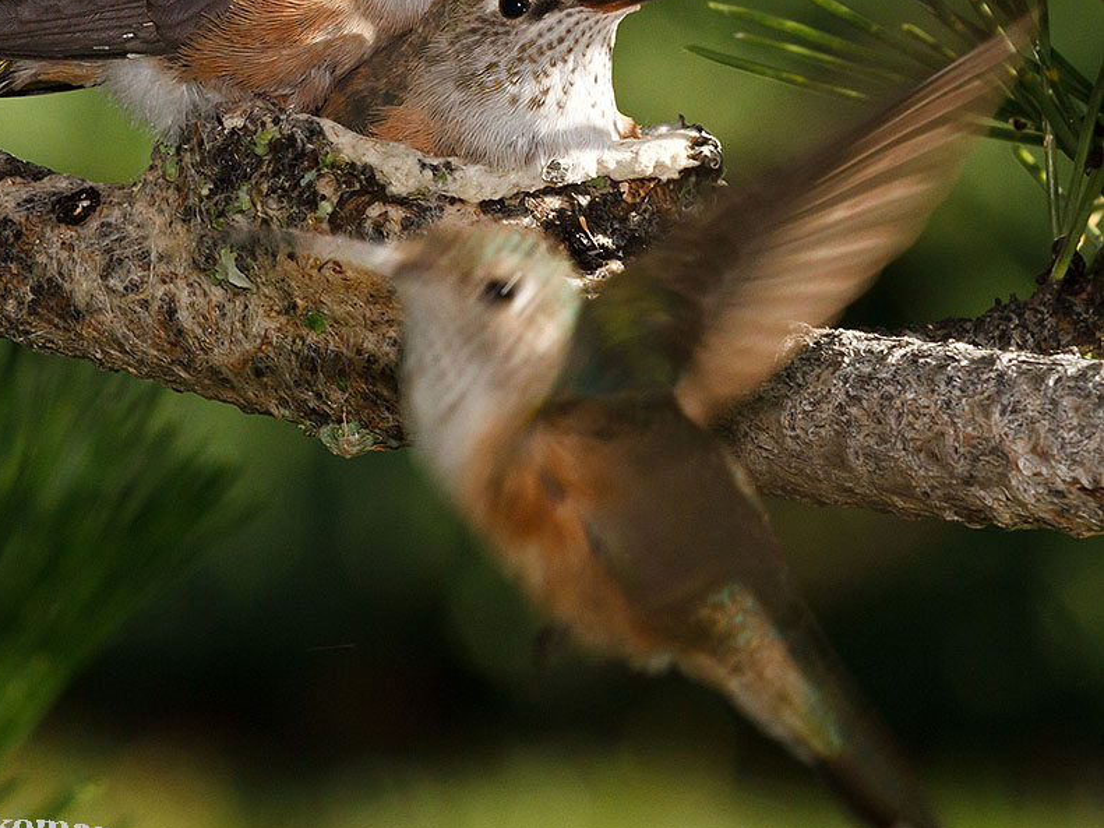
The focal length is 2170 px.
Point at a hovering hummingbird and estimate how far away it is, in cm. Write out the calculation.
Position in the image: (652, 405)
Endpoints: (669, 662), (685, 221)
Span in pixels = sqrt((685 - 669)^2 + (662 - 221)^2) = 441 px
Real span ≈ 4.7 cm
Depth = focal length * real span / span in pixels = 2170 * 4.7 / 441 = 23.1 cm
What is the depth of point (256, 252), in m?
0.27
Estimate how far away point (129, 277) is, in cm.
27.3
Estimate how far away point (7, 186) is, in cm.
28.9
